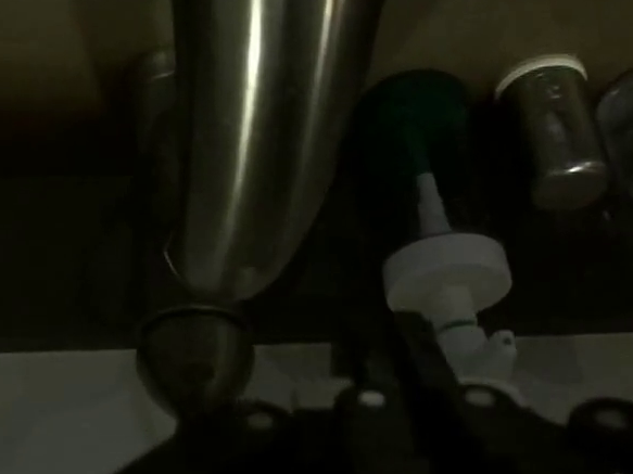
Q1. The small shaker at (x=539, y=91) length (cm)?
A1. Probably 8 cm.

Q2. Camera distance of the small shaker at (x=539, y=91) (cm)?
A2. Depth: 40 cm.

